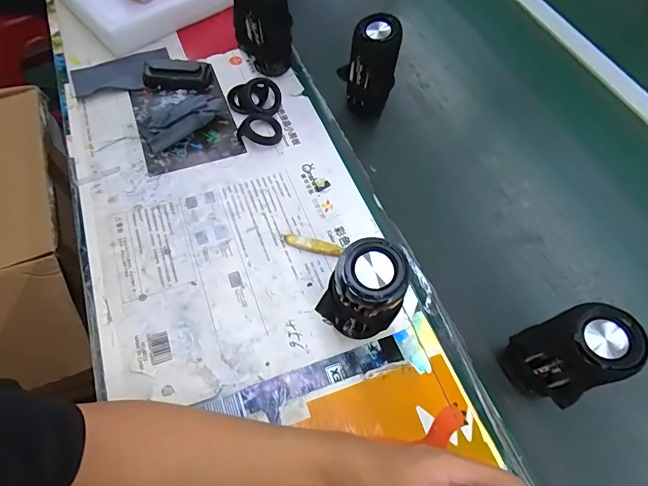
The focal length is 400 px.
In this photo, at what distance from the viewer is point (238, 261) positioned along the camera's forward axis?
508 mm

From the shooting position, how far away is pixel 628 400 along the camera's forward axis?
48.7cm

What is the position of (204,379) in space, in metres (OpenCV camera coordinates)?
(-0.132, 0.149, 0.434)

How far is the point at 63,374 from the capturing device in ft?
1.869

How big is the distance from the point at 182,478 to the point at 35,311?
0.367 metres

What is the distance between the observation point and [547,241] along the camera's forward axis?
1.918ft

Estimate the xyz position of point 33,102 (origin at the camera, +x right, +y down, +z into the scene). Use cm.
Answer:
(-52.9, -25.5, 69.4)

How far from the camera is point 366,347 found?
1.542 ft

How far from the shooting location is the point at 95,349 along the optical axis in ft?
1.458

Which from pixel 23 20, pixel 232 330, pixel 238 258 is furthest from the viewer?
pixel 23 20

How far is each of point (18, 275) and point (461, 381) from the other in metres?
0.586

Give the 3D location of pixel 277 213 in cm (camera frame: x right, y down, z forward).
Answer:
(-6.3, -4.0, 54.8)

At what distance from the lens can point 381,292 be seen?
1.130 feet

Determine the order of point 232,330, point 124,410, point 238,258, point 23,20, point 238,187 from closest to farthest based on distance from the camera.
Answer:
point 124,410 → point 232,330 → point 238,258 → point 238,187 → point 23,20

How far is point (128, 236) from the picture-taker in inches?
20.08

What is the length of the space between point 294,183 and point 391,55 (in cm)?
22.2

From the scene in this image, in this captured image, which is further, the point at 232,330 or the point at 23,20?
the point at 23,20

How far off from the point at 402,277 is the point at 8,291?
0.527m

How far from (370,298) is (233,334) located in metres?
0.193

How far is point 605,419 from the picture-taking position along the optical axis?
18.76 inches

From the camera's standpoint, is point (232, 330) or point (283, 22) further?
point (283, 22)

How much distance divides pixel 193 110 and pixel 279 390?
415 mm
